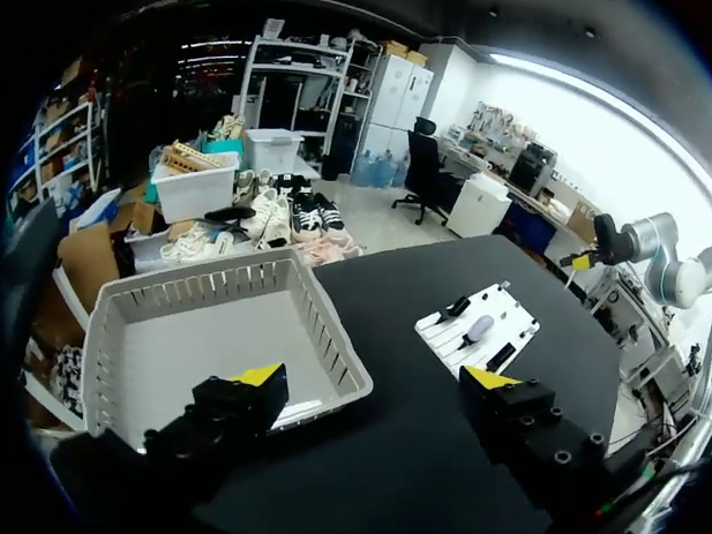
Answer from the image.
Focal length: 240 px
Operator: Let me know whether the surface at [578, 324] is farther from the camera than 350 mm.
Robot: Yes.
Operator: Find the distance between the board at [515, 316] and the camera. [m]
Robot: Its depth is about 0.446 m.
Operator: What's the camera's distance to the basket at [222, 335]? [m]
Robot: Looks like 0.306 m.
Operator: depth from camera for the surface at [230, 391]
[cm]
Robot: Roughly 6.9 cm.
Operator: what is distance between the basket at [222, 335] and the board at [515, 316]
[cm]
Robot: Just about 56.3 cm.
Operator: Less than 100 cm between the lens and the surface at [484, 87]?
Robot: No.
